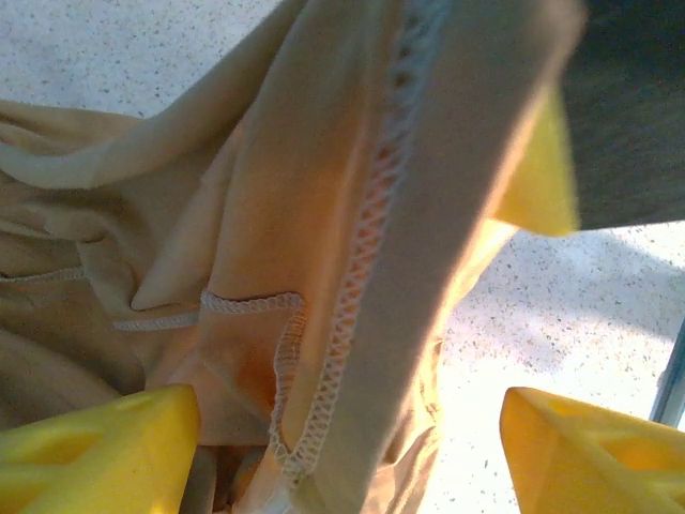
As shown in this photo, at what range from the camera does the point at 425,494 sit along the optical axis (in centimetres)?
27.2

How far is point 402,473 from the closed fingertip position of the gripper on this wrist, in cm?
21.0

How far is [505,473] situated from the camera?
0.937 ft

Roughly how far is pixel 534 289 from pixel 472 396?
10.1cm

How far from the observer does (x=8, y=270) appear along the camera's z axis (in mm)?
234

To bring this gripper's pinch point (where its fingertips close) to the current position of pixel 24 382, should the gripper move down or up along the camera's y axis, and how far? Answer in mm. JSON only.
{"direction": "down", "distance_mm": 30}

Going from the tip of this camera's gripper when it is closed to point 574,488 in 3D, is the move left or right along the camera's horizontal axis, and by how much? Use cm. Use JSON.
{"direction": "right", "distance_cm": 3.5}

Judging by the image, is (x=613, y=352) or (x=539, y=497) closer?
(x=539, y=497)

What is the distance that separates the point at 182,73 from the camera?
32.8cm

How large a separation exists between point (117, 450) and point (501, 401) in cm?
28.9

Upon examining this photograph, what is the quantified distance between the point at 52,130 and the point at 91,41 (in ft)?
0.290

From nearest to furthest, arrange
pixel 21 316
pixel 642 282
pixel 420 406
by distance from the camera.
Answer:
pixel 21 316 → pixel 420 406 → pixel 642 282

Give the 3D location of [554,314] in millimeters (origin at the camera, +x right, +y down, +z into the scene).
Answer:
(169, 46, 328)

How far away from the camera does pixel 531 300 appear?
32.8 cm

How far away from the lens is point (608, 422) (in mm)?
72

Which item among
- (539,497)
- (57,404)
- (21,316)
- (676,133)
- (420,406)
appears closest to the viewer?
(676,133)

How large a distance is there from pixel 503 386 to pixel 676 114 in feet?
0.986

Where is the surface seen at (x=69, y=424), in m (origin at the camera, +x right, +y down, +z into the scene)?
(-0.047, 0.029, 0.071)

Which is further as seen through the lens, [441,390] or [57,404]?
[441,390]

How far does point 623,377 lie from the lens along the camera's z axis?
0.324 metres

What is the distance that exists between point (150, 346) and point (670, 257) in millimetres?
425

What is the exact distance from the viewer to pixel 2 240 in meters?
0.234

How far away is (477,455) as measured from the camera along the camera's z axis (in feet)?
0.937

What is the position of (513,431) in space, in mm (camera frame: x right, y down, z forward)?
(36, 37, 87)

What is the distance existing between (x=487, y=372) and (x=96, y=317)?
262 mm

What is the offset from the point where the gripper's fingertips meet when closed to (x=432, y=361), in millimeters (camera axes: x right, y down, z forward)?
(63, 40, 203)

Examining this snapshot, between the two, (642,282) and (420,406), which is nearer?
(420,406)
